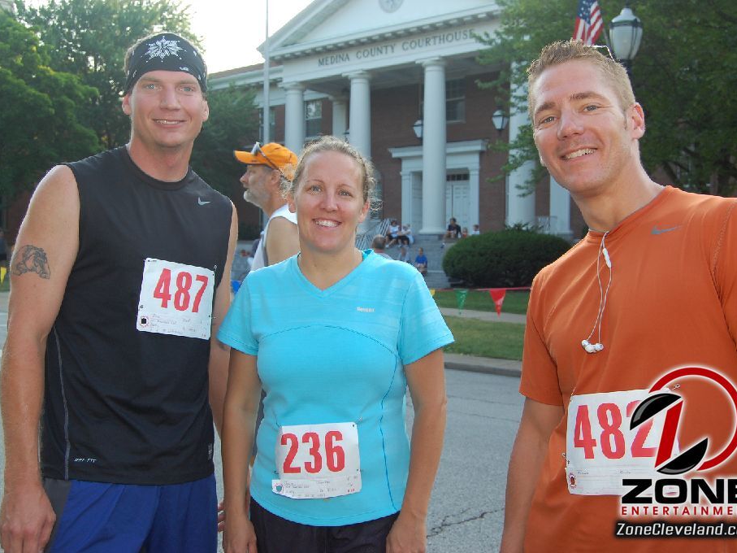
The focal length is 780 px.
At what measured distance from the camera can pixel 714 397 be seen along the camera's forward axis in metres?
1.87

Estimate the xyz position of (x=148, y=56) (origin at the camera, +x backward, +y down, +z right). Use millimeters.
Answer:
(-2695, -759, -761)

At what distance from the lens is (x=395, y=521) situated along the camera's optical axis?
2448 mm

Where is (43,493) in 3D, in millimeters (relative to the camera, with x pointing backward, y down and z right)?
(-2317, 644, -966)

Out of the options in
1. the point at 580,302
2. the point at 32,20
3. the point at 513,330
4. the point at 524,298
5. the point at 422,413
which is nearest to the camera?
the point at 580,302

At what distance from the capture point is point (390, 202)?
3732cm

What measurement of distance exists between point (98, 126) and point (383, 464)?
4190 centimetres

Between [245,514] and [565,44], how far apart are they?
5.80ft

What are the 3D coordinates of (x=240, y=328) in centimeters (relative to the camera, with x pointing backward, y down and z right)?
(-257, 17, -42)

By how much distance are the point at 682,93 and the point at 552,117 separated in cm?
1453

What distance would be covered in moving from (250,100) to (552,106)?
4012 cm

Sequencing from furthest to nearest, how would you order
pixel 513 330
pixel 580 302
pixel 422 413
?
pixel 513 330
pixel 422 413
pixel 580 302

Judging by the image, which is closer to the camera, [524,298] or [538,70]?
[538,70]

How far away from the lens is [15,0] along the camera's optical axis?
41.2 meters

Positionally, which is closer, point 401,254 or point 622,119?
point 622,119

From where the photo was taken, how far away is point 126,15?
137 ft

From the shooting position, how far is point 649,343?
75.4 inches

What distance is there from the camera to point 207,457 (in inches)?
104

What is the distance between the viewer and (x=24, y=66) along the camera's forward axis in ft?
117

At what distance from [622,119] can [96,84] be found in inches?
1699

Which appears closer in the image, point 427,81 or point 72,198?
point 72,198

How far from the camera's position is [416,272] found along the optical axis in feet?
8.57

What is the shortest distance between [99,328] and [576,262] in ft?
4.84
